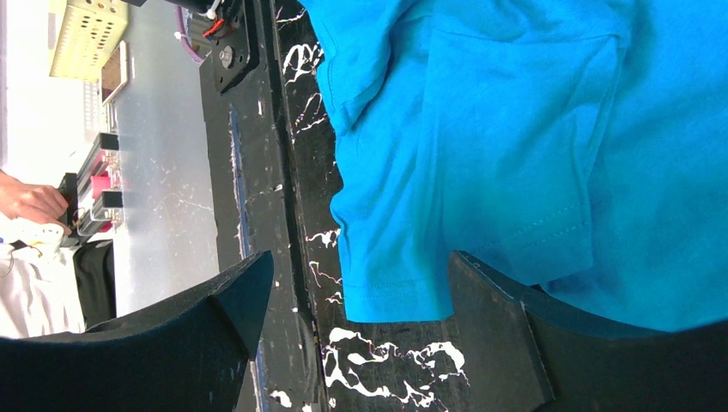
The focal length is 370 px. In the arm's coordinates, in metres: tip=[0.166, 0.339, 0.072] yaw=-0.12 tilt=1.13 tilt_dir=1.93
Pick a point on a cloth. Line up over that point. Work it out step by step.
Cloth: at (529, 113)
Spot straight below the gripper: (412, 249)
Error right in the image ≈ 0.061 m
Error up in the image ≈ 0.051 m
Image right, in the arm's axes = (cos(yaw), sin(yaw)) = (cos(-0.12), sin(-0.12)) = (0.993, -0.120)
Image up, in the arm's axes = (-sin(yaw), cos(yaw)) = (0.120, 0.993)
Move = error right × image right + error up × image up = 0.061 × (0.993, -0.120) + 0.051 × (0.120, 0.993) = (0.067, 0.043) m
New position = tip + move = (0.166, 0.339) + (0.067, 0.043) = (0.233, 0.382) m
Distance to move = √(0.067² + 0.043²) = 0.080 m
Lined up before the move (within 0.02 m)? 0.080 ≥ 0.02, so no
